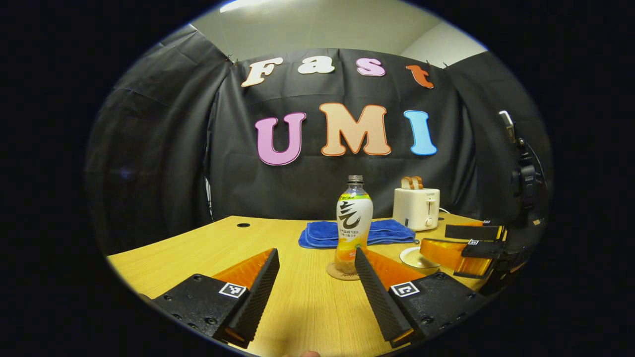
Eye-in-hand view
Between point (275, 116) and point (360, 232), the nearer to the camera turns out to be point (360, 232).
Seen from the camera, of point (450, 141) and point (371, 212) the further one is point (450, 141).
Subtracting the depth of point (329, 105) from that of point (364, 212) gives -49 centimetres.
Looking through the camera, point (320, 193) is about 73 centimetres away.
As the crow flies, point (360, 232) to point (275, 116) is 77 centimetres.
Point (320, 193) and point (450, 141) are 82 centimetres apart.
